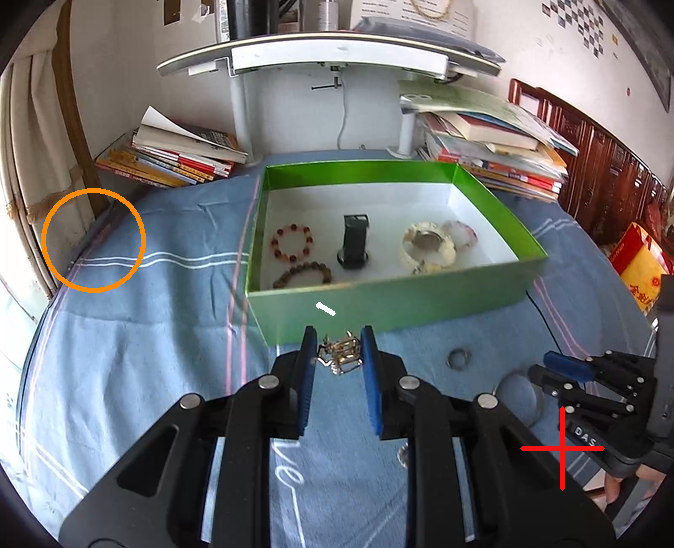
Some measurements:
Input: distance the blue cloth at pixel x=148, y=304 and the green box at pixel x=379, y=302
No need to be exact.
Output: 10 inches
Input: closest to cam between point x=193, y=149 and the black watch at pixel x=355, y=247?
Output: the black watch at pixel x=355, y=247
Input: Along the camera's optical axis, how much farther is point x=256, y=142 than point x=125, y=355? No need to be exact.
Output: 13 inches
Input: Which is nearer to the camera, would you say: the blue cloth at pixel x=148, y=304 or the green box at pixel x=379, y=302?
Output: the green box
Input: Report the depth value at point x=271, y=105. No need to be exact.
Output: 19 inches
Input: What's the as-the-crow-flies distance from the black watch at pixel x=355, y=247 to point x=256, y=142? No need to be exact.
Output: 18 inches
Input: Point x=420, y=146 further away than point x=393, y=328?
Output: yes
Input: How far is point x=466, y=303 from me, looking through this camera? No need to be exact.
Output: 9 inches
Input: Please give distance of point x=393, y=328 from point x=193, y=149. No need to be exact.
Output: 17 inches
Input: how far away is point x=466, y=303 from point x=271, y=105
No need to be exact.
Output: 21 inches
